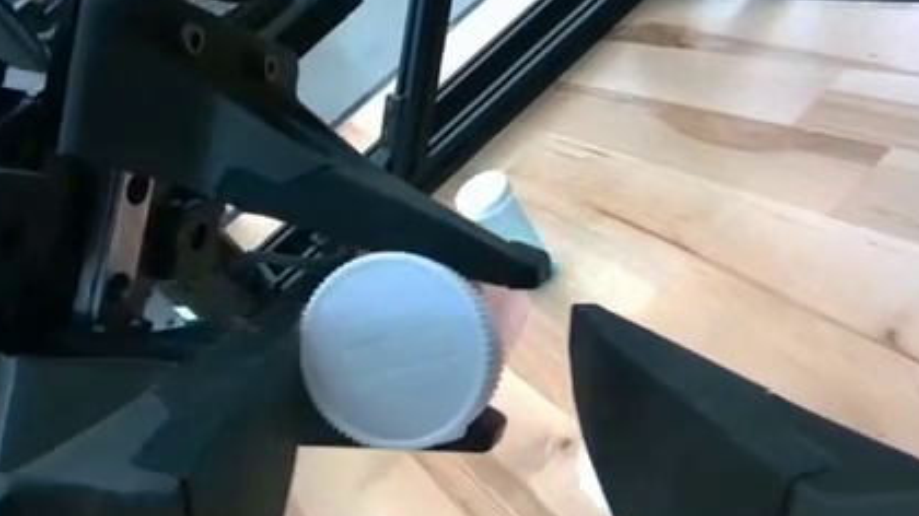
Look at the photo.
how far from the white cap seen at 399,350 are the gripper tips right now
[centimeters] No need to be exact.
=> About 2 cm
